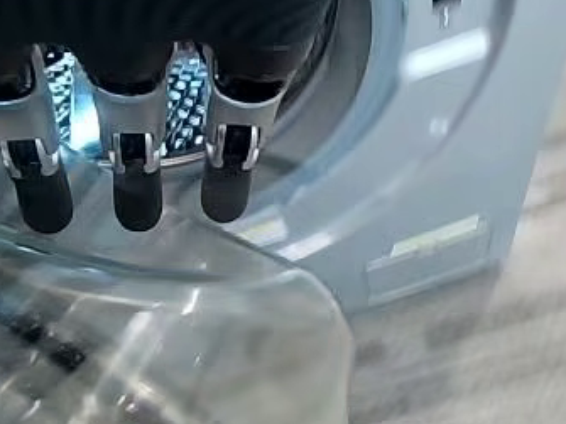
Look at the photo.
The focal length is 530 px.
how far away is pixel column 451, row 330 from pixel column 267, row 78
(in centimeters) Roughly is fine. Around 56 cm.
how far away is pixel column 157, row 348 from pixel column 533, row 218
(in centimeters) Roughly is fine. Around 52 cm.
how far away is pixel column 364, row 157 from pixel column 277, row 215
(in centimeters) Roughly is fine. Around 8 cm.
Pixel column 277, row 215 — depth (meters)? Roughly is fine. About 0.44 m.
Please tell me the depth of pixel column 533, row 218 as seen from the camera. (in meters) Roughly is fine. The depth is 0.61 m.
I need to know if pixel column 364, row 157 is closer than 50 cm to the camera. Yes.
